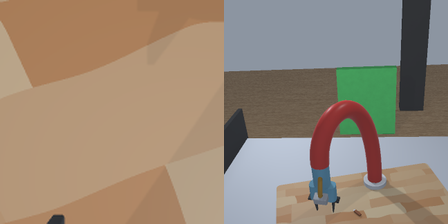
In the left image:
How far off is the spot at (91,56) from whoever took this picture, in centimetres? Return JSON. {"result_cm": 16.6}
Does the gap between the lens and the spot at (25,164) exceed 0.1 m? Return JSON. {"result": true}
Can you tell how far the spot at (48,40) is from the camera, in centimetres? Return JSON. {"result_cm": 16.5}
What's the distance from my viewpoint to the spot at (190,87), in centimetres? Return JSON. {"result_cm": 16.7}
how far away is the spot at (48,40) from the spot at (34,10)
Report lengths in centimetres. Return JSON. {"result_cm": 1.4}
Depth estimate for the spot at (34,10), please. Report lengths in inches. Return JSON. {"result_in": 6.4}
